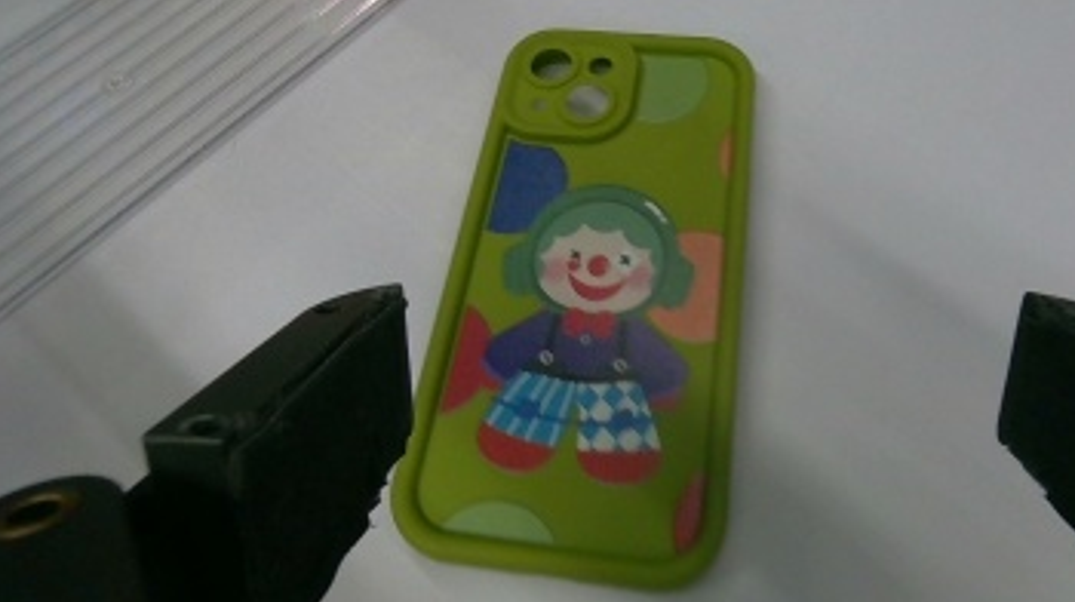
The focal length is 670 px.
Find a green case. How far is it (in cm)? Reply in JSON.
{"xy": [563, 471], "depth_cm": 15.1}
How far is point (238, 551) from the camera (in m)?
0.06
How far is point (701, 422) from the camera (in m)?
0.15
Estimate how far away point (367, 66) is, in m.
0.22
